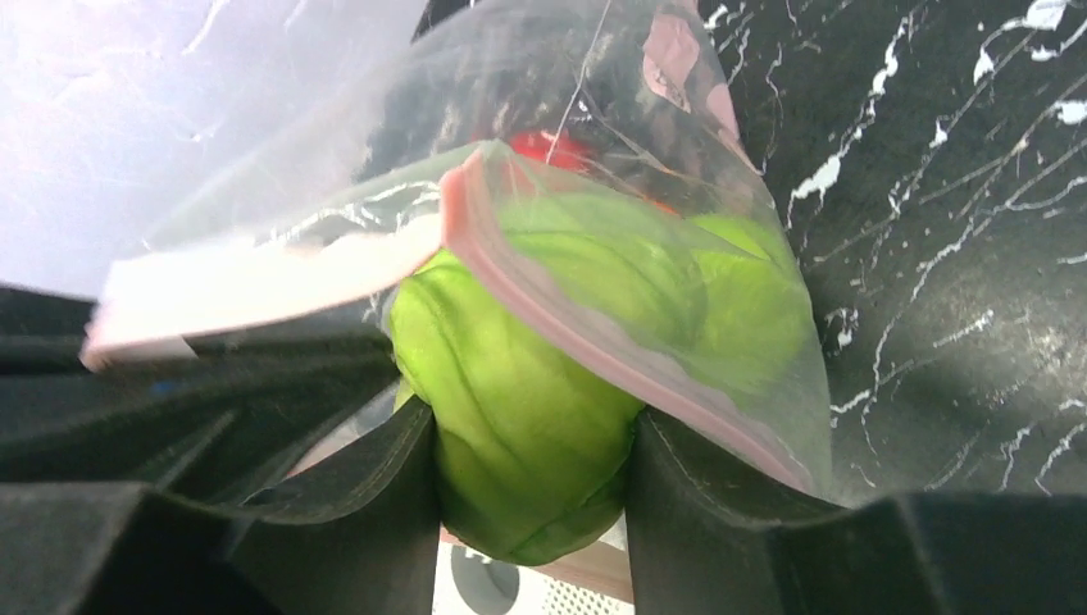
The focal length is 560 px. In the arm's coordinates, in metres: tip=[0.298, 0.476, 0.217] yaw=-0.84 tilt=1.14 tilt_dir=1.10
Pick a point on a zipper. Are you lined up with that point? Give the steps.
Zipper: pixel (577, 333)
Where the gripper would land, going straight down: (537, 384)
Error right in the image: about 0.034 m
Error up in the image: about 0.008 m
Image right, in the arm's axes = (cos(yaw), sin(yaw)) = (cos(-0.84), sin(-0.84)) = (0.667, -0.745)
Image up, in the arm's axes = (-sin(yaw), cos(yaw)) = (0.745, 0.667)
Move = error right * image right + error up * image up = 0.034 * (0.667, -0.745) + 0.008 * (0.745, 0.667) = (0.029, -0.020) m
Goal = tip + move = (0.298, 0.476) + (0.029, -0.020) = (0.327, 0.456) m
Length of the move = sqrt(0.029^2 + (-0.020)^2) = 0.035 m
Lined up (within 0.02 m)? 0.035 >= 0.02, so no
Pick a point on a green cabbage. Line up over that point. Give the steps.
Green cabbage: pixel (526, 386)
Where the gripper would land, going straight down: (537, 384)
Error right in the image: about 0.024 m
Error up in the image: about -0.002 m
Image right, in the arm's axes = (cos(yaw), sin(yaw)) = (cos(-0.84), sin(-0.84)) = (0.667, -0.745)
Image up, in the arm's axes = (-sin(yaw), cos(yaw)) = (0.745, 0.667)
Move = error right * image right + error up * image up = 0.024 * (0.667, -0.745) + (-0.002) * (0.745, 0.667) = (0.015, -0.019) m
Goal = tip + move = (0.298, 0.476) + (0.015, -0.019) = (0.313, 0.457) m
Length of the move = sqrt(0.015^2 + (-0.019)^2) = 0.024 m
Lined up already (within 0.02 m)? 0.024 >= 0.02, so no
